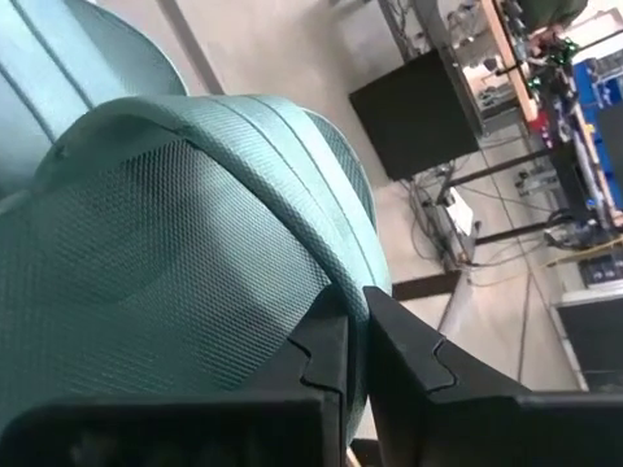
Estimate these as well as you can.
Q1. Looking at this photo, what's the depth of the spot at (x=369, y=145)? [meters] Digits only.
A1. 2.403

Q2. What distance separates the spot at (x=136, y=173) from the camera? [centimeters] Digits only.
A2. 13.2

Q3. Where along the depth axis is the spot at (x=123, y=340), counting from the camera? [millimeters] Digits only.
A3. 125

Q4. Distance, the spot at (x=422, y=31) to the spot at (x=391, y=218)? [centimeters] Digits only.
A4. 115.6

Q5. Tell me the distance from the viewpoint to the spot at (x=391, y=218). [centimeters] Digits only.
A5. 235.0

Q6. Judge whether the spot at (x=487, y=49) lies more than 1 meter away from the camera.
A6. yes

